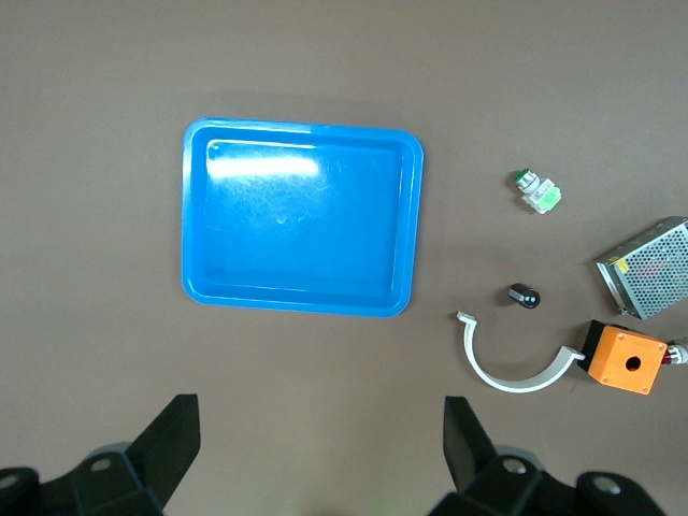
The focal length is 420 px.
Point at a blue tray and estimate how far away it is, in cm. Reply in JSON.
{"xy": [299, 129], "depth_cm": 56.5}
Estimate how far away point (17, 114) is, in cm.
59.8
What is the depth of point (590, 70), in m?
0.573
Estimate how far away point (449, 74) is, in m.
0.578
